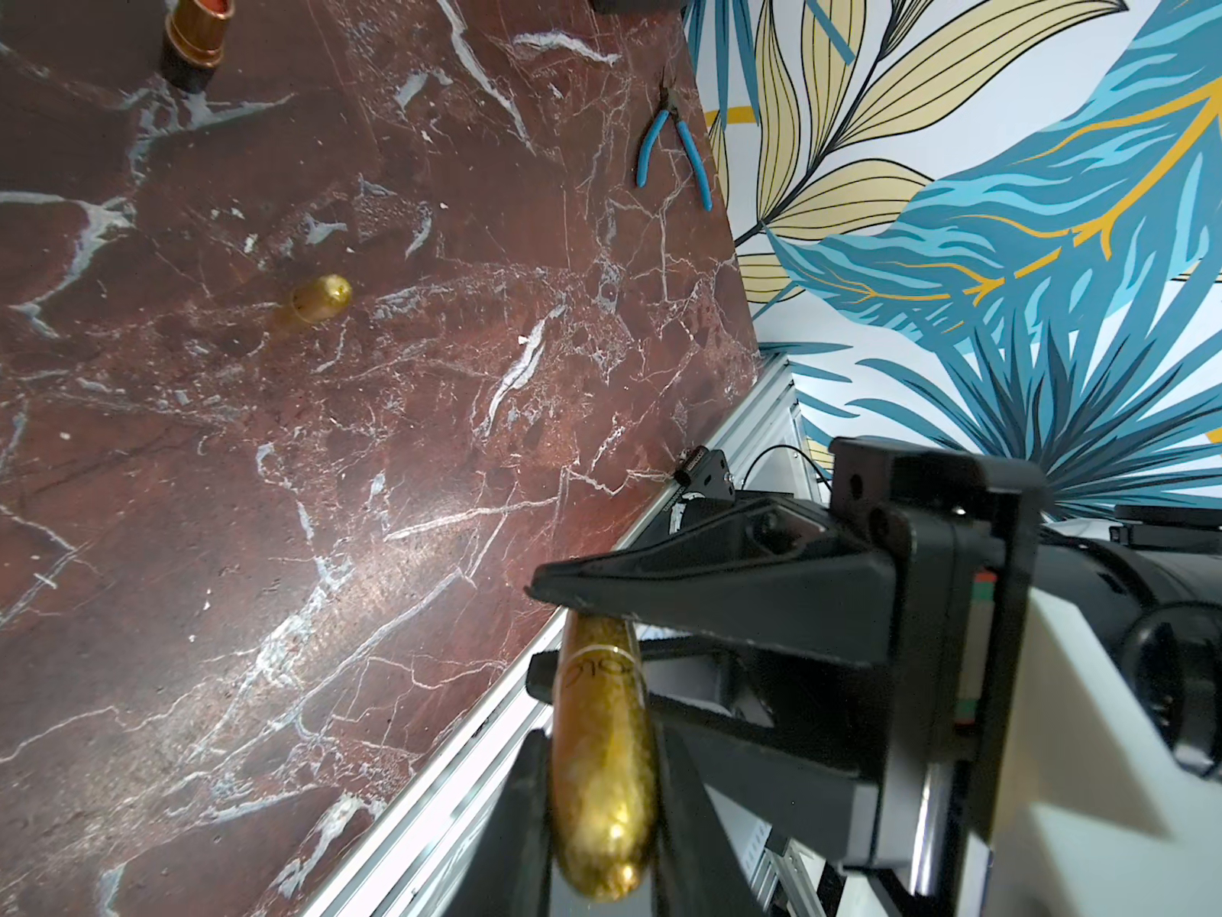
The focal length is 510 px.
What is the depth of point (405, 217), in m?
0.331
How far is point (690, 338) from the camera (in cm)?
56.6
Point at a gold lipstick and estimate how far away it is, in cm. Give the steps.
Pixel: (602, 755)
Edges: (551, 757), (657, 757)
Apparent span = 657 − 551 = 106 px
Real span ≈ 1.7 cm
Depth = focal length × real span ÷ apparent span = 510 × 1.7 ÷ 106 = 8.2 cm
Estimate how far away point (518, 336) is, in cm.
39.8
